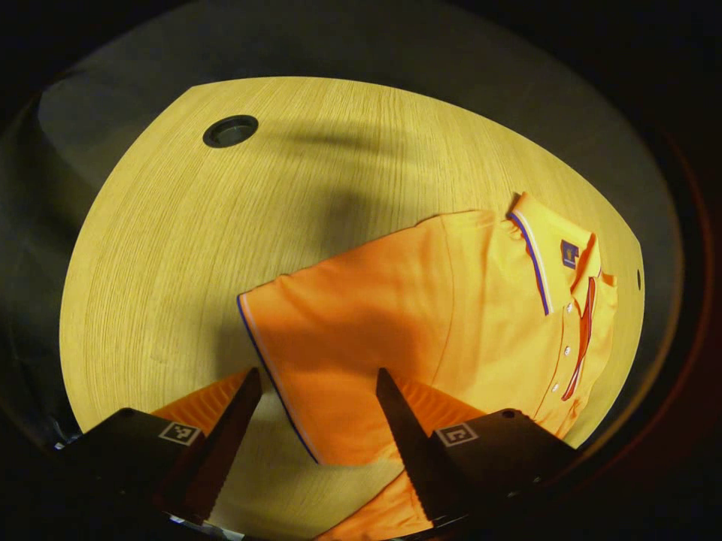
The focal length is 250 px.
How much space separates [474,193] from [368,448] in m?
0.24

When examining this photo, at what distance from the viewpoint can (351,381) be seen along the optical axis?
0.443ft

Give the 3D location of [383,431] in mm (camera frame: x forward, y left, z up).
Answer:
(129, -21, -123)

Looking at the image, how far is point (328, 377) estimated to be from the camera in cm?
13.3

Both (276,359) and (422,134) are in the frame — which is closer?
(276,359)

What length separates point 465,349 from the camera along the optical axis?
0.490ft

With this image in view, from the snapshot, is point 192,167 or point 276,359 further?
point 192,167

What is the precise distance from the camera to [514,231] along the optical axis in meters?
0.17

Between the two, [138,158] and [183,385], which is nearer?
[183,385]

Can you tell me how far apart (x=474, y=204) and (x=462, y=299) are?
0.300ft

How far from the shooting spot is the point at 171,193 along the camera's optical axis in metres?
0.14

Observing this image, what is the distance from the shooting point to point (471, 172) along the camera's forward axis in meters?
0.19

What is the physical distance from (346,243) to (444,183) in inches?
4.11

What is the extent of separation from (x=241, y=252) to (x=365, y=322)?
0.10 meters

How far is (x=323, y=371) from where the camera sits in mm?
134

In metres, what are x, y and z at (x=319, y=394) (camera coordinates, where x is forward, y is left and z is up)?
(0.129, 0.023, -0.088)

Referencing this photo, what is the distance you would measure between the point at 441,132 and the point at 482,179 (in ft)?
0.23

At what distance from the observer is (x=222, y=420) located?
0.07m

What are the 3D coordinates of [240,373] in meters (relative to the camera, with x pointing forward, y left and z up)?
(0.117, 0.069, -0.070)

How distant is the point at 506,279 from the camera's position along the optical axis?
0.16m

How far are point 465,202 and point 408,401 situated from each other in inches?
6.62
